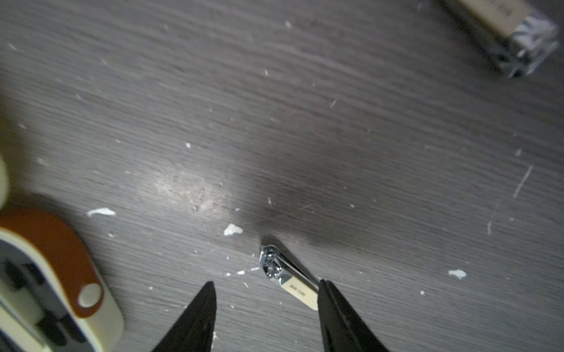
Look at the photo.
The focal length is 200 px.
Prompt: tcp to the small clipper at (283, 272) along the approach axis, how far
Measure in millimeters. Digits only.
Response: 18

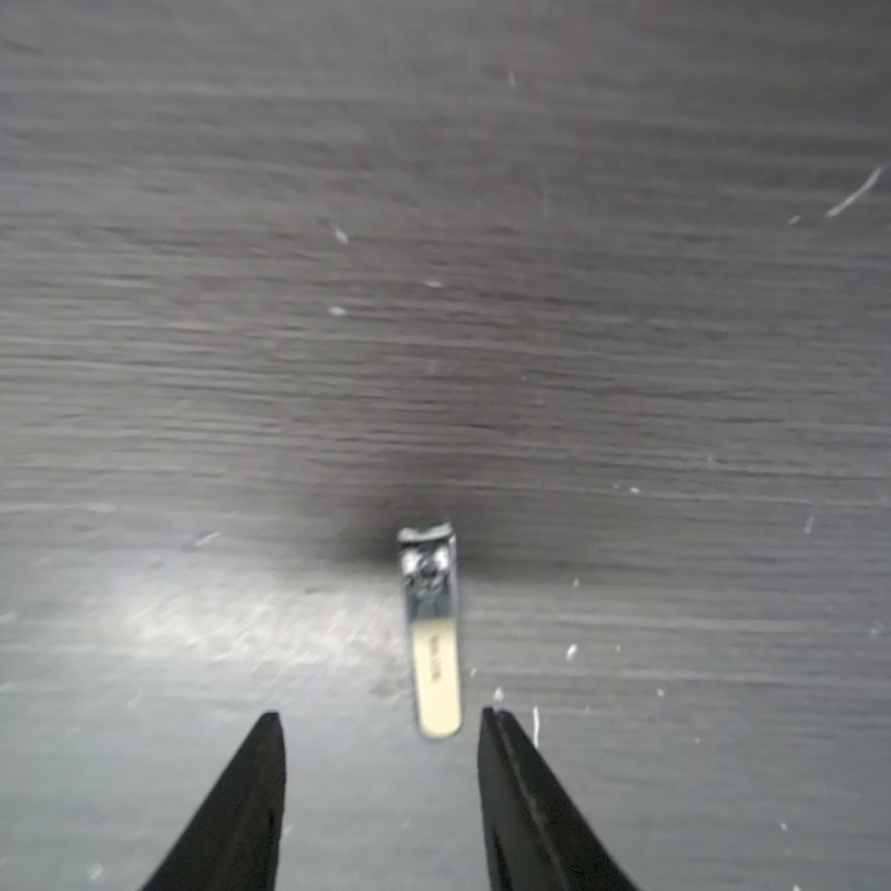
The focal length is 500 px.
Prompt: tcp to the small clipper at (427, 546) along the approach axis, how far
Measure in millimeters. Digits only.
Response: 35

